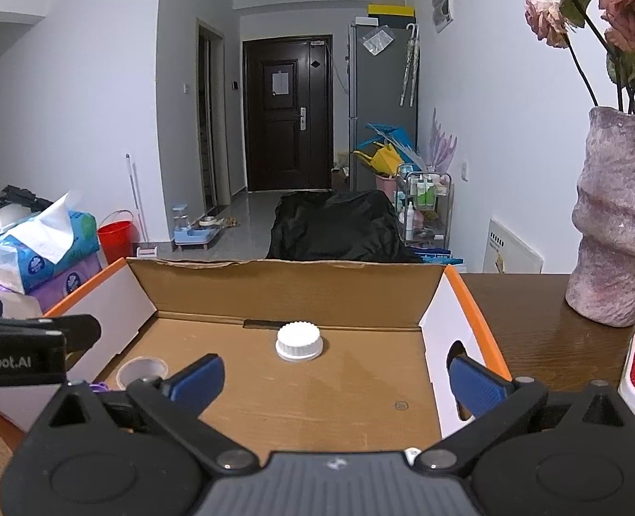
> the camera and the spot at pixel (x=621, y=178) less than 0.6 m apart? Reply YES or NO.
YES
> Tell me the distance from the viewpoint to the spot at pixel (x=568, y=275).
0.42 m.
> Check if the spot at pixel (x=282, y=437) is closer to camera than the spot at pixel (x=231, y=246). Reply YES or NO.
YES
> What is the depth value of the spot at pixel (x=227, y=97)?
Its depth is about 3.73 m.
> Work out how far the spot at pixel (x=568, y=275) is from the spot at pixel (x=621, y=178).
roughly 0.22 m
